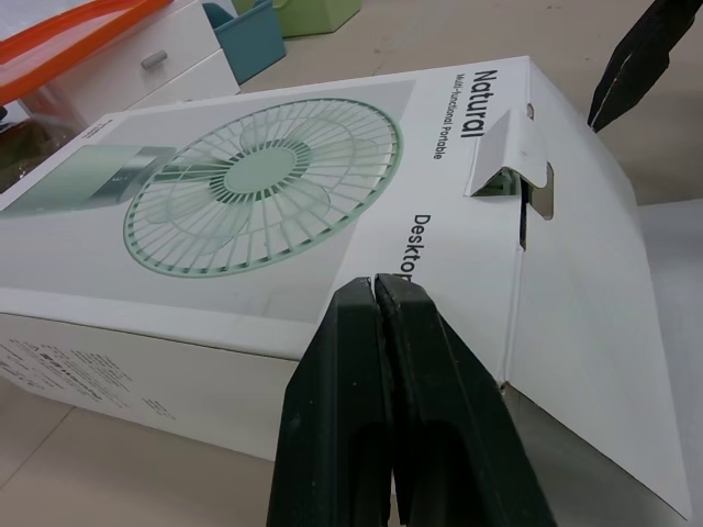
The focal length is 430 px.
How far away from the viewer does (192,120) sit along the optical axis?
0.713 ft

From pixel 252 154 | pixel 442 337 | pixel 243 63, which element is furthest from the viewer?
pixel 243 63

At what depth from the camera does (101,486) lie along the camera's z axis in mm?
179

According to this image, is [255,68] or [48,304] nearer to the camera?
[48,304]

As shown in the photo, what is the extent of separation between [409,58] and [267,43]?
0.597 feet

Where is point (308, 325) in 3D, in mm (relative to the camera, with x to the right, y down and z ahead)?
(-11, 15, 107)

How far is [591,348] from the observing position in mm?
113

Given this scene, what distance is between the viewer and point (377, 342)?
7.1 cm

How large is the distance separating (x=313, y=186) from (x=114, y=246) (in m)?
0.076

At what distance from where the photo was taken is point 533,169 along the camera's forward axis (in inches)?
4.96

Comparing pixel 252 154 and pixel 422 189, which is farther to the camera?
pixel 252 154

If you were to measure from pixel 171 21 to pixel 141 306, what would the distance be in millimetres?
381

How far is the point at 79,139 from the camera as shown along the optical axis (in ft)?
0.793

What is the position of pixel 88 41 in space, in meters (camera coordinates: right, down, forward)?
(-0.209, -0.175, 0.335)

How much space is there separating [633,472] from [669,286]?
0.108 metres

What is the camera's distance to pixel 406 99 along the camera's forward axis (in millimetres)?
180

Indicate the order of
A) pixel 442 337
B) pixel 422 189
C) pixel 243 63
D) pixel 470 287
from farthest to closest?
pixel 243 63 > pixel 422 189 > pixel 470 287 > pixel 442 337

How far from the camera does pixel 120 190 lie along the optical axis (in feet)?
0.603

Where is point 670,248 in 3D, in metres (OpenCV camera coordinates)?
(0.144, -0.006, 0.194)

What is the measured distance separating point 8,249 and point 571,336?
0.209 metres

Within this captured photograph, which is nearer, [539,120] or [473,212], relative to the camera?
[473,212]

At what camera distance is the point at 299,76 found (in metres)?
0.463

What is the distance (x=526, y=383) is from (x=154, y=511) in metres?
0.155
